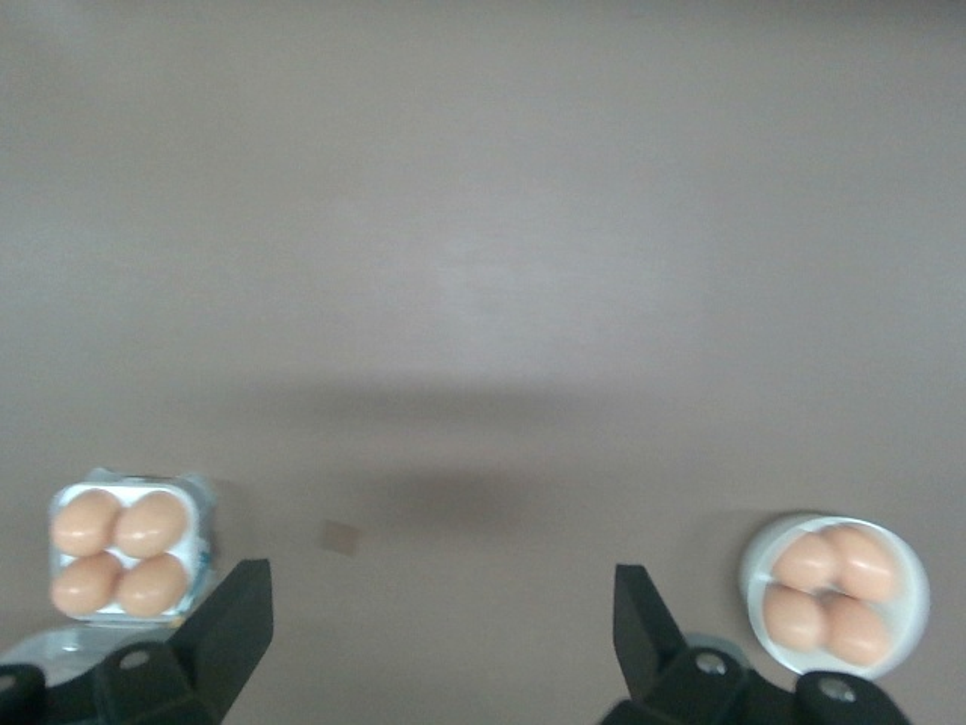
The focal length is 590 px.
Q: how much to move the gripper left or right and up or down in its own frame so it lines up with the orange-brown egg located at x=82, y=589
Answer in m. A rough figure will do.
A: The gripper should go 0.26m to the left and 0.12m down.
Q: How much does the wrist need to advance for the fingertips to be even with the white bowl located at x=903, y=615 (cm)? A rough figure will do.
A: 24cm from the fingertips.
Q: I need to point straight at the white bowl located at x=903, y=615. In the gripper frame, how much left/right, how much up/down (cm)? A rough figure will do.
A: To line the gripper up with the white bowl located at x=903, y=615 in its own frame, it should move 31cm to the right and 15cm down.
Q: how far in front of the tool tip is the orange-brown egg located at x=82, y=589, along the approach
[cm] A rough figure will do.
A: 22cm in the pointing direction.
